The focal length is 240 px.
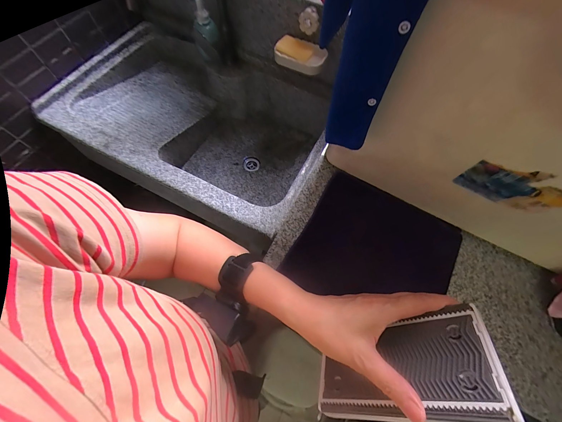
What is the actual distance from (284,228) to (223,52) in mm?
693

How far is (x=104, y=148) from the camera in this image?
24.84 inches

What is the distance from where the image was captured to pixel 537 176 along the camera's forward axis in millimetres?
302

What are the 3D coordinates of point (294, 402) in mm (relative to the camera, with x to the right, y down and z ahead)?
(50, 729, 919)

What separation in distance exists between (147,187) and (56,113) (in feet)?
1.054

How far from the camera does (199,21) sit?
0.689 meters

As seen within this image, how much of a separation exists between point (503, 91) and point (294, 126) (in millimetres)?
731

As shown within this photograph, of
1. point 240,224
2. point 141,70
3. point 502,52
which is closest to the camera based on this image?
point 502,52

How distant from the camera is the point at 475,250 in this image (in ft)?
1.545

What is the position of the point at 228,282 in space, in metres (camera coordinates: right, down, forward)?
(-0.061, 0.083, 0.279)

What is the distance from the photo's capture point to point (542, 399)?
37.8 centimetres

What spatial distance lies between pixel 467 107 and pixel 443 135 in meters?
0.043

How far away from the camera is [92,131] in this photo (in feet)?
2.120

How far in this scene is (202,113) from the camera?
2.606 feet

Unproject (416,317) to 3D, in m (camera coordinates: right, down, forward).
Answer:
(0.130, 0.103, 0.232)

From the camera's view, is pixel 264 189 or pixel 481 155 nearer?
pixel 481 155

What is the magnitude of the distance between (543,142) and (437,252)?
39.1cm

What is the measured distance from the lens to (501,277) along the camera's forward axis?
1.485 ft

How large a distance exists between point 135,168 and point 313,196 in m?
0.468

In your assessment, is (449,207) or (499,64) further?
(449,207)

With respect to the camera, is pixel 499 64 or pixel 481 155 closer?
pixel 499 64

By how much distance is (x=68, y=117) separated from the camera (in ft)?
2.153

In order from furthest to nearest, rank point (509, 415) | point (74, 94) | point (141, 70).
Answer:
point (141, 70)
point (74, 94)
point (509, 415)
